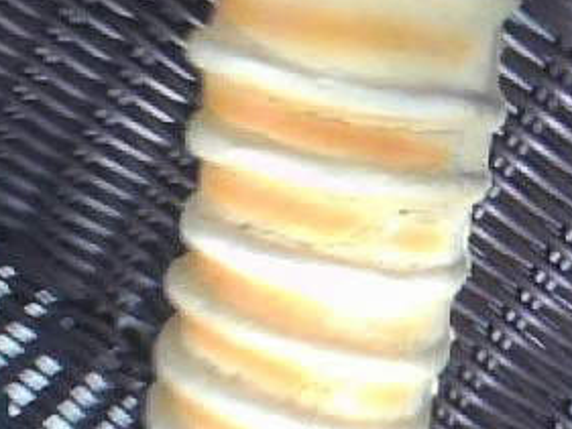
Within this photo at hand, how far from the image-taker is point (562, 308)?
253 mm

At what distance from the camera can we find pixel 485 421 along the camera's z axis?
25.7 cm

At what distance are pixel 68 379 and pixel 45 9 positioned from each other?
92 millimetres

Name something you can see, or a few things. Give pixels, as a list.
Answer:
- bread (330, 259)

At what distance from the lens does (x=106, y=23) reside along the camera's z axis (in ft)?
0.840

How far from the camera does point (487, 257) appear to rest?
0.830ft

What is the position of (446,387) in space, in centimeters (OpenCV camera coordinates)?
(4.0, 4.3, 25.8)

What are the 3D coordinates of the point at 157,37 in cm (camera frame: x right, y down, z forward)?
(-3.1, -4.4, 25.5)

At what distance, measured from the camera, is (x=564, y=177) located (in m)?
0.250

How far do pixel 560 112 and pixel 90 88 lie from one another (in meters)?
0.114

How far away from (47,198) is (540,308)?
0.125 m

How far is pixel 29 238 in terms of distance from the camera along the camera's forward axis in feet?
0.872

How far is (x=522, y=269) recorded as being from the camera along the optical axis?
25.3cm

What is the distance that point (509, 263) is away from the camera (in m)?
0.253
